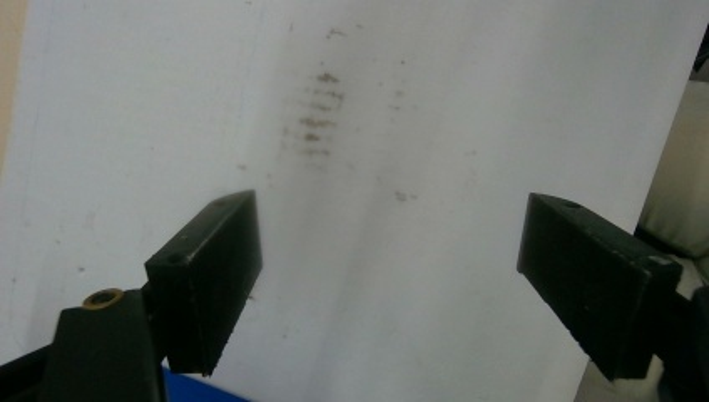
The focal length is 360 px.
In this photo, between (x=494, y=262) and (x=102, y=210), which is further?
(x=102, y=210)

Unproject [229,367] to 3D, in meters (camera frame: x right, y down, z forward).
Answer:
(-0.103, 0.136, 0.296)

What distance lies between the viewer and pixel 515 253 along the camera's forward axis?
26.0 cm

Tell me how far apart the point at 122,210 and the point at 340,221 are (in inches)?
7.26

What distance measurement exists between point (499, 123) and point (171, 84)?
0.254 m

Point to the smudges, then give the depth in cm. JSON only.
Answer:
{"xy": [318, 108], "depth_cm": 27.3}

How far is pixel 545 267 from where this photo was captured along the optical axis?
92 millimetres

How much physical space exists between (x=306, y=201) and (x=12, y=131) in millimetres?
267

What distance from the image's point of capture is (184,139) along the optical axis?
290mm

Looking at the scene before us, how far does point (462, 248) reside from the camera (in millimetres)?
265

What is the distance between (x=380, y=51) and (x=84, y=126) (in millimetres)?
252

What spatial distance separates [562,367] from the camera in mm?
260

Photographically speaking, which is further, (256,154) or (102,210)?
(102,210)

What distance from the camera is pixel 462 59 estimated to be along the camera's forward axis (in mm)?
257

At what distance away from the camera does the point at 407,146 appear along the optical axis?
0.266 meters

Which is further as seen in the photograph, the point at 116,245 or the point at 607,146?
the point at 116,245

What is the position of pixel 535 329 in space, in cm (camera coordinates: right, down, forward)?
(13.1, 9.2, 26.1)

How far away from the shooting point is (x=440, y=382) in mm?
273
